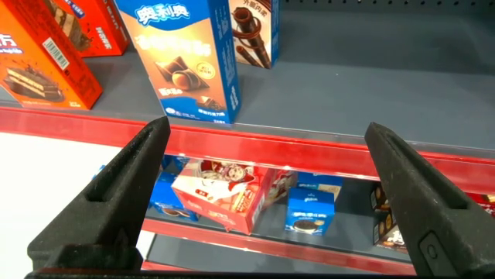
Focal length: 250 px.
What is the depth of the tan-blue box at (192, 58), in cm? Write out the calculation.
Actual size ≈ 8.8 cm
Edge pixels: (144, 65), (233, 53)
Size in pixels = sqrt((233 - 144)^2 + (65 - 53)^2) = 90 px
Distance = focal length * actual size / size in pixels = 250 * 8.8 / 90 = 24.4 cm
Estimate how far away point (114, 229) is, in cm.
7.5
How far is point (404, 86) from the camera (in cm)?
31.3
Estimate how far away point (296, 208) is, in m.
0.519
